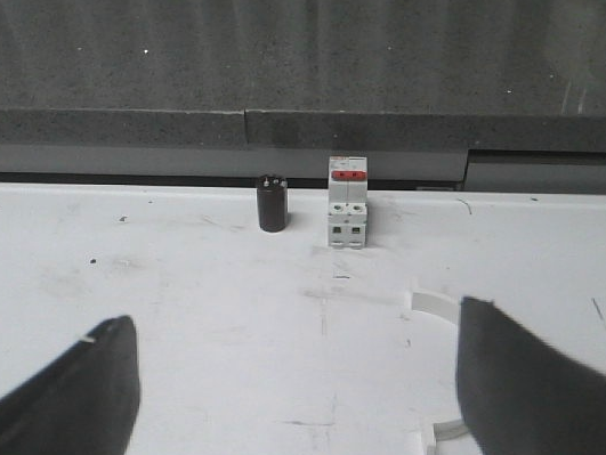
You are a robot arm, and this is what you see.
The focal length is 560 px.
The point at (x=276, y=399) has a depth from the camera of 41.1 cm.
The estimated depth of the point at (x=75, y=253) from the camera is 53.3 cm.
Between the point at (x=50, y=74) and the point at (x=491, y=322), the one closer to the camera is the point at (x=491, y=322).
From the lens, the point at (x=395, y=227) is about 55.6 cm away.
